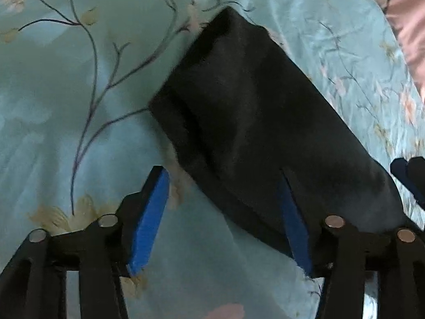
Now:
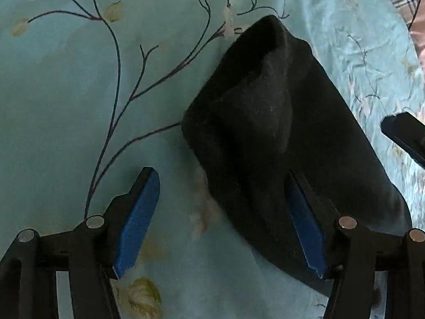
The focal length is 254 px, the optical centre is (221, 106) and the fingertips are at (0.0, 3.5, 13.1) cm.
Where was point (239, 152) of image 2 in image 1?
[203, 126]
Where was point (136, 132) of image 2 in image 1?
[112, 116]
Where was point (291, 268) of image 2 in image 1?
[268, 239]
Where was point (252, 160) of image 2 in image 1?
[215, 133]
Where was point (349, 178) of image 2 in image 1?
[323, 153]
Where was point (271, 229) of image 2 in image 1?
[241, 197]
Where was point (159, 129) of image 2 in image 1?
[132, 113]
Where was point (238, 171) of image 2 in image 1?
[204, 144]
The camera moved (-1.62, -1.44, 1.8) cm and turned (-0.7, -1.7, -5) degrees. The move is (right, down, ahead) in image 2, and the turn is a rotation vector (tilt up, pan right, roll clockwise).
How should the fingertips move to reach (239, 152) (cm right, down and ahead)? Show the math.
In image 1: (203, 126)
Lens distortion: small
Corrected for the turn = (203, 126) rotated by (0.7, 1.7, 5) degrees = (209, 122)
Shift in x = 209 - 239 = -30 px
Pixels from centre = 209 - 221 = -12 px
Depth = (focal length * move right - pixels from centre * move ahead) / shift = (254 * (-1.62) - (-12) * 1.8) / (-30) = (-411.48 - (-21.6)) / (-30) = -389.88 / (-30) = 13.0 cm
Right of the camera = (x - centre x) * depth / focal length = (239 - 221) * 13.0 / 254 = 0.9 cm
Down from the camera = (y - centre y) * depth / focal length = (152 - 106) * 13.0 / 254 = 2.4 cm
Offset = (right, down, depth) - fingertips = (0.9, 2.4, 13.0) - (0.0, 3.5, 13.1) = (0.9, -1.1, -0.1) cm
Would the fingertips close on that exact spot? maybe
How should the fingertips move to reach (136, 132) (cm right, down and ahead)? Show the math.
In image 1: (112, 116)
Lens distortion: small
Corrected for the turn = (112, 116) rotated by (0.7, 1.7, 5) degrees = (121, 104)
Shift in y = 104 - 132 = -28 px
Pixels from centre = 104 - 106 = -2 px
Depth = (focal length * move down - pixels from centre * move ahead) / shift = (254 * (-1.44) - (-2) * 1.8) / (-28) = (-365.76 - (-3.6)) / (-28) = -362.16 / (-28) = 12.9 cm
Right of the camera: about -4.5 cm
Down from the camera: about 1.4 cm
Offset = (right, down, depth) - fingertips = (-4.5, 1.4, 12.9) - (0.0, 3.5, 13.1) = (-4.5, -2.1, -0.2) cm
Would the fingertips close on that exact spot? no
